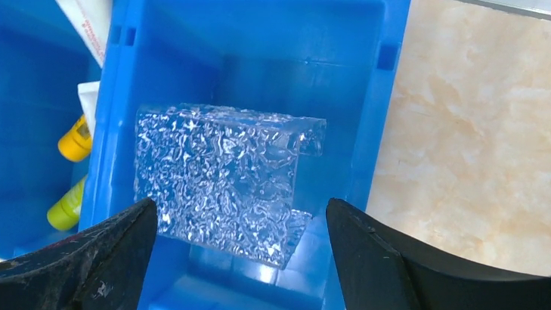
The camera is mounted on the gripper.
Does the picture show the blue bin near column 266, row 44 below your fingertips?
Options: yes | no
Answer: no
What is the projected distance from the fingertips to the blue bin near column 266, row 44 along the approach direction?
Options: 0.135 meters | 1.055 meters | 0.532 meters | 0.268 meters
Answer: 0.135 meters
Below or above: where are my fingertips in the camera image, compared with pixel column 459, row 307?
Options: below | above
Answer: above
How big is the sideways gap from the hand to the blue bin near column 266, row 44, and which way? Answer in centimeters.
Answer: 1.5 centimeters to the right
